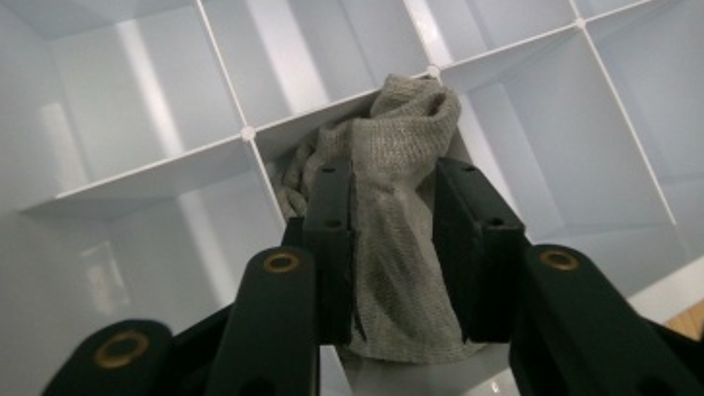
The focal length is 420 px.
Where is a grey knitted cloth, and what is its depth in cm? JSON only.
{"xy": [392, 144], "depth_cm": 11.0}
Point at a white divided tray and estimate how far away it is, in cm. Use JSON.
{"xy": [161, 51], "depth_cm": 16.7}
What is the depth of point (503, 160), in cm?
18.9
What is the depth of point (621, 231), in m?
0.15
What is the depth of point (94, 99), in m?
0.16
